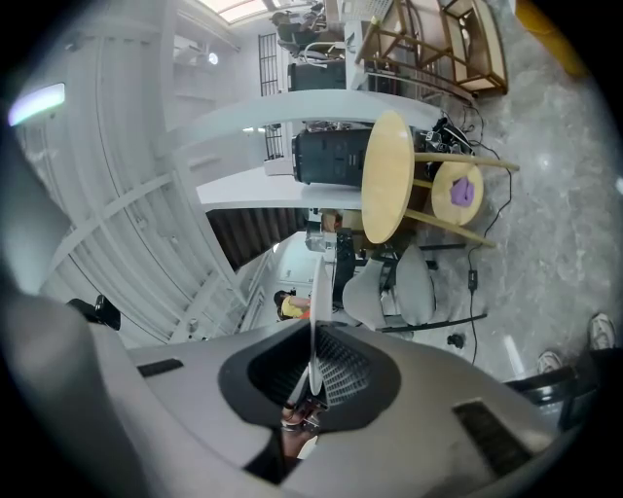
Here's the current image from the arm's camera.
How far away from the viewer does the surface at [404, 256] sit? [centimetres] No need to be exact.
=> The distance between the lens and the surface at [404, 256] is 79cm.
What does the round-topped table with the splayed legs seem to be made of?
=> It seems to be made of light-coloured wood.
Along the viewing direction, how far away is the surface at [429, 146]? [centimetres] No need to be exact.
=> The z-distance from the camera to the surface at [429, 146] is 68cm.
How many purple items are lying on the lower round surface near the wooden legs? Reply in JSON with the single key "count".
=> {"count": 1}
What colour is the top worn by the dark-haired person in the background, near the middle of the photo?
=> The person's top is yellow.
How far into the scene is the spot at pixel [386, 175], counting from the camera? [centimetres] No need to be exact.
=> The distance between the lens and the spot at pixel [386, 175] is 48cm.
